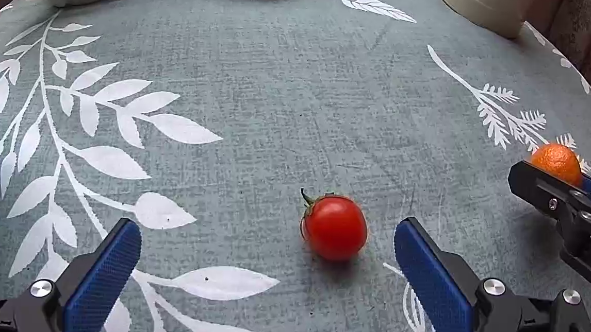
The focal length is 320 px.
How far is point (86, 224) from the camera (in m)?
0.131
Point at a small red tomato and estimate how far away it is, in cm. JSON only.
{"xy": [332, 226], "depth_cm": 11.9}
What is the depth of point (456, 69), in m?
0.225
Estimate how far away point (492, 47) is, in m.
0.263
